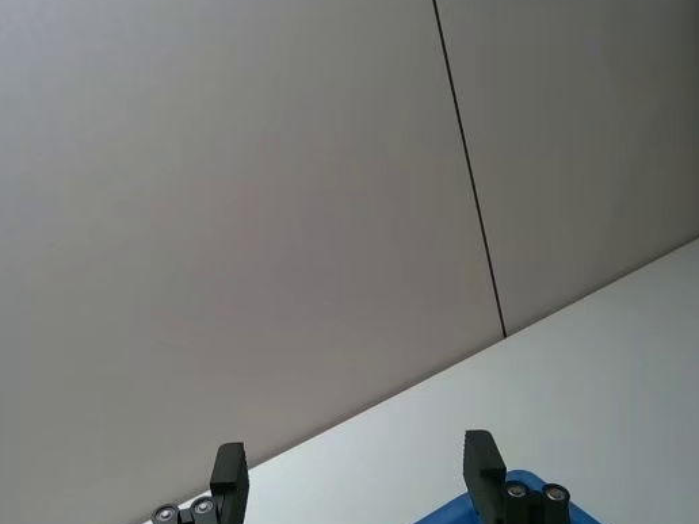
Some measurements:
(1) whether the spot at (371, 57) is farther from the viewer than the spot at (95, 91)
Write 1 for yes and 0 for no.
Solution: 1
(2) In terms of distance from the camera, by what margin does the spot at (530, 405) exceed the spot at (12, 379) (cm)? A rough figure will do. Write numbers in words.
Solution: nine centimetres
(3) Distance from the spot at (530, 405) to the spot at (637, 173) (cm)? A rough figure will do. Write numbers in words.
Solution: thirty-nine centimetres
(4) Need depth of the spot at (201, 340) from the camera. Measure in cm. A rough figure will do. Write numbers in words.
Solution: fifty-three centimetres
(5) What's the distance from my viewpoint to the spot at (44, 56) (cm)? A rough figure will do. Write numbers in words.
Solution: forty-four centimetres
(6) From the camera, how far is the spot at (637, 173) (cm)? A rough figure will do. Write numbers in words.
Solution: seventy-five centimetres
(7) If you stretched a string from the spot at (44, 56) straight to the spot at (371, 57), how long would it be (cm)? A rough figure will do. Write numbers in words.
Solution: thirty-one centimetres
